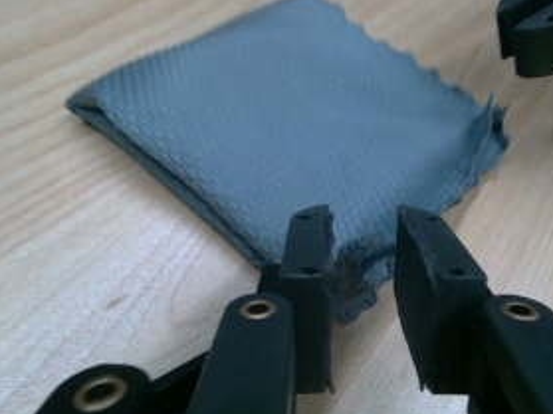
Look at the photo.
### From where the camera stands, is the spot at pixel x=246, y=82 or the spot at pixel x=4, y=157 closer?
the spot at pixel x=4, y=157

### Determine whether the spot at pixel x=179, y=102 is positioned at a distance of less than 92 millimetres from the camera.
no

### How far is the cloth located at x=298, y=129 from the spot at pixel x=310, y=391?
around 103 millimetres

